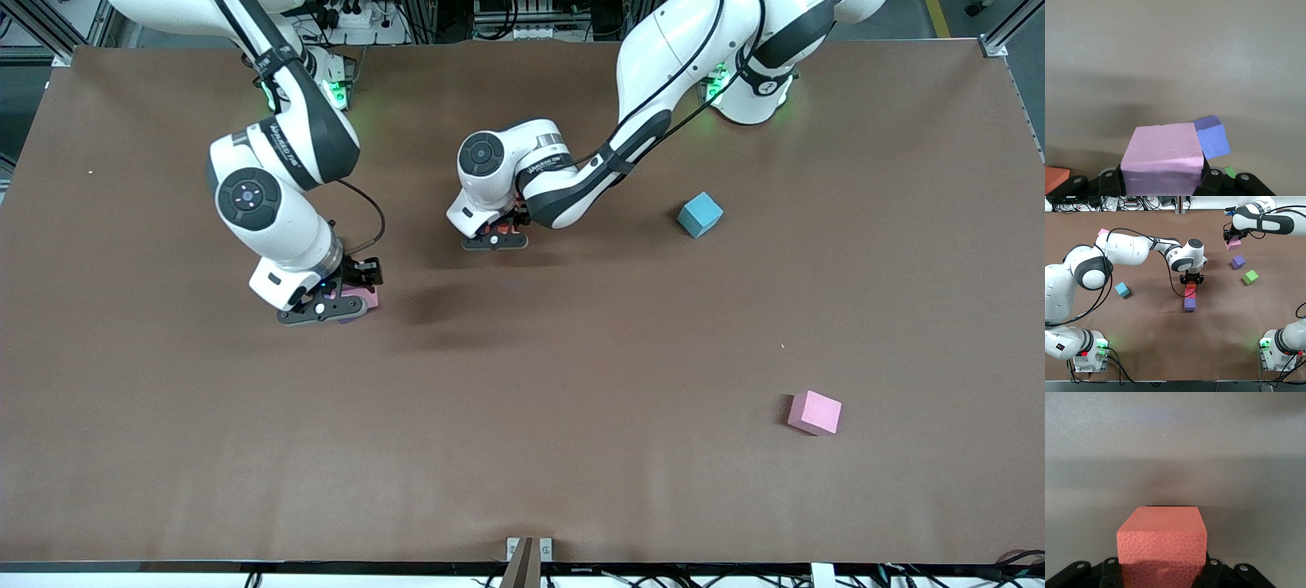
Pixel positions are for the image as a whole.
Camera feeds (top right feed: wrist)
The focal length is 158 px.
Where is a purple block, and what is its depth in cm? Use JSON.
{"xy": [1213, 137], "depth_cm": 28.2}
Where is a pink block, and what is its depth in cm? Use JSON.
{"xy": [1162, 157], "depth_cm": 11.4}
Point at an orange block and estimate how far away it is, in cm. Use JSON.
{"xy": [1055, 179], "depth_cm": 30.9}
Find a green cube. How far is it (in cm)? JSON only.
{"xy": [1231, 170], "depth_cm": 34.4}
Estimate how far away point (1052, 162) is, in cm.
35.7
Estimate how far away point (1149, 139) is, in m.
0.139
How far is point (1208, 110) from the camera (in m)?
0.332
